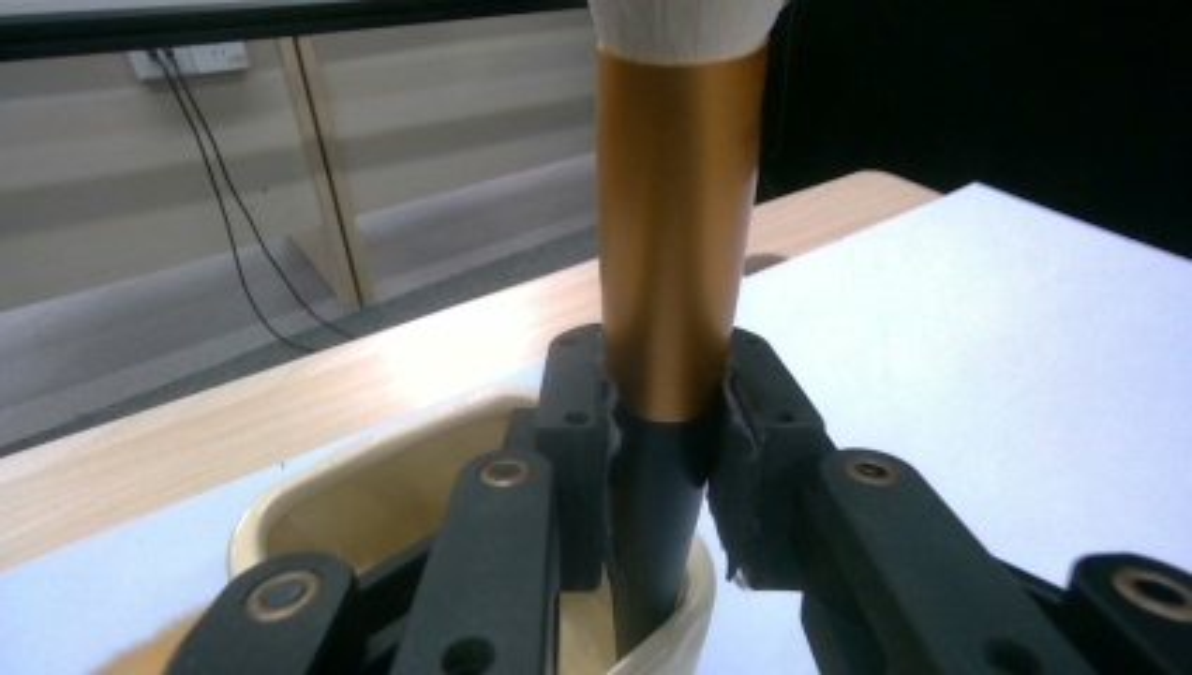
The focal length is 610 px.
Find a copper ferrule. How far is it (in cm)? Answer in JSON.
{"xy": [676, 111], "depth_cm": 6.6}
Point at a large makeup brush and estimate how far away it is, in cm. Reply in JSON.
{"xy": [681, 46], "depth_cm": 6.3}
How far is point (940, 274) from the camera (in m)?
0.429
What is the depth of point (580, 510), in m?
0.077
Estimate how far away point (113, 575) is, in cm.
23.1
